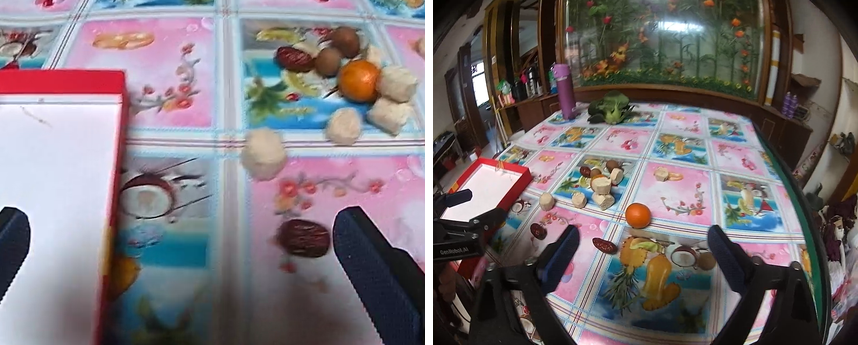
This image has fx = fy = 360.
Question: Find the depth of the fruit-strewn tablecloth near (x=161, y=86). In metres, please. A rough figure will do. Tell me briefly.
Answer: 0.25 metres from the camera.

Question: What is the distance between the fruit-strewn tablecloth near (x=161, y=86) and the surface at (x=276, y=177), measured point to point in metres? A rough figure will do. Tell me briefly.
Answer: roughly 0.11 metres

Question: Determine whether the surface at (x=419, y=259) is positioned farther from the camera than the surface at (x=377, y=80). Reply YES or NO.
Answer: NO

